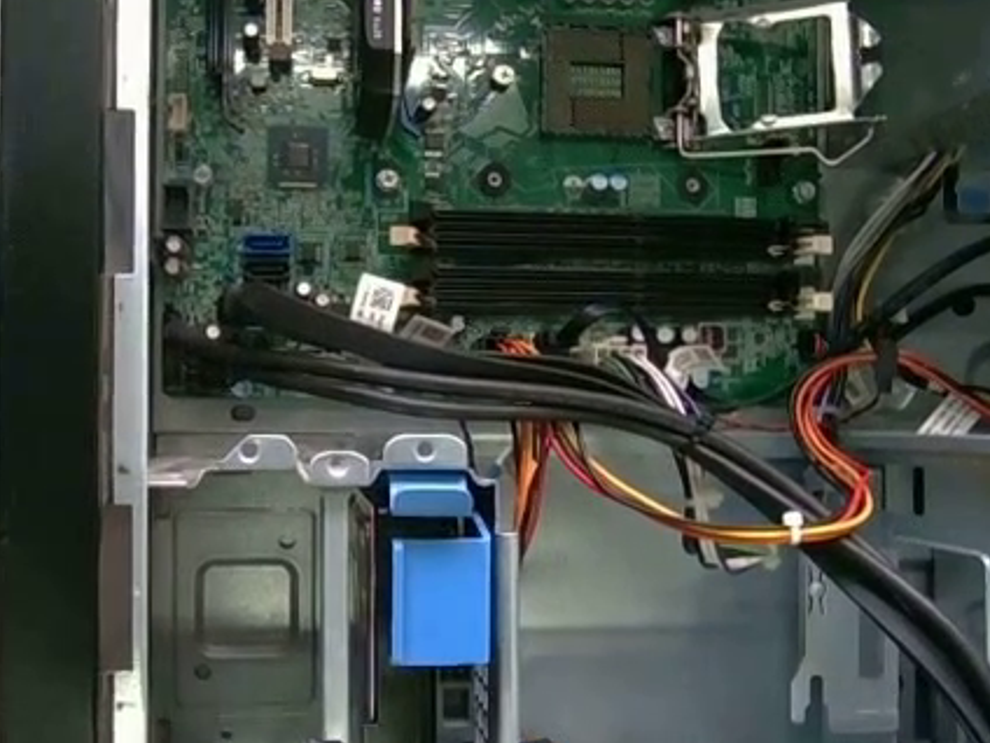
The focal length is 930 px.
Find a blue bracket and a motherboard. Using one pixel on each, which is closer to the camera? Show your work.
Blue bracket: pixel (442, 571), depth ≈ 19.2 cm
Motherboard: pixel (479, 3), depth ≈ 33.8 cm
Comparison: 19.2 < 33.8
Answer: blue bracket
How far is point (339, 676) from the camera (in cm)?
19.4
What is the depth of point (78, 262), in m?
0.171
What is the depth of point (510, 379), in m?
0.270
